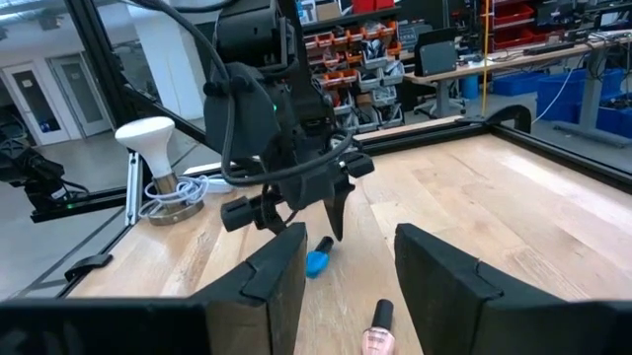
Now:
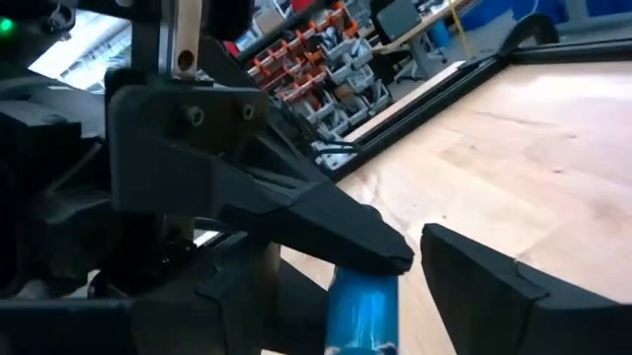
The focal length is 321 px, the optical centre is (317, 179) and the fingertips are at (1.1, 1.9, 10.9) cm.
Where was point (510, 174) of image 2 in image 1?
[447, 195]
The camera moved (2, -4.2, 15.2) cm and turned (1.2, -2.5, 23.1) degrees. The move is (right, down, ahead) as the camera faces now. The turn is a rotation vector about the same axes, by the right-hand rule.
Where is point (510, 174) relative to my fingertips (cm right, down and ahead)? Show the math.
In image 1: (447, 195)
Lens distortion: small
Without the rotation = (447, 195) rotated by (-1.2, 2.5, -23.1) degrees = (460, 146)
Parallax in x = 460 − 510 = -50 px
Pixels from centre = 460 − 317 = 143 px
Depth = (focal length × move right − pixels from centre × move ahead) ÷ parallax = (321 × 2 − 143 × 15.2) ÷ (-50) = (642 − 2173.6) ÷ (-50) = -1531.6 ÷ (-50) = 30.6 cm
Right of the camera ≈ 18.6 cm
Down from the camera ≈ -0.5 cm
From the fingertips = (right, down, depth) − fingertips = (18.6, -0.5, 30.6) − (1.1, 1.9, 10.9) = (17.5, -2.4, 19.7) cm
Would the fingertips close on that exact spot? no
